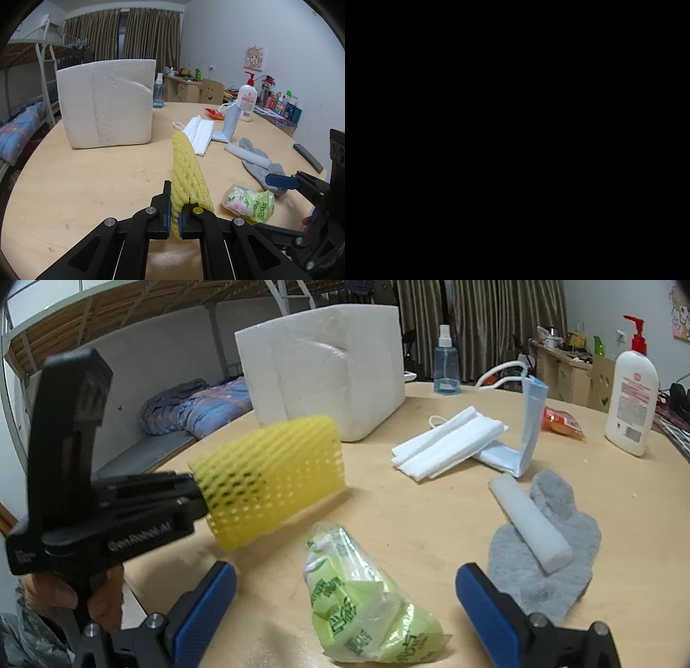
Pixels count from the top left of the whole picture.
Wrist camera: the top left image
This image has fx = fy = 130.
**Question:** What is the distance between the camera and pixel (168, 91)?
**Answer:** 93.1 inches

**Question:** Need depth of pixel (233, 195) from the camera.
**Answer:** 5.3 inches

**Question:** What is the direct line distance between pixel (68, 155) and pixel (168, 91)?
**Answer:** 96.1 inches

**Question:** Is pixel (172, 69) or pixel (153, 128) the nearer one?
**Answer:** Pixel (153, 128)

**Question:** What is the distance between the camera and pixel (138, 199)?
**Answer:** 6.1 inches

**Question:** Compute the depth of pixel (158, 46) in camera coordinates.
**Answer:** 103.6 inches

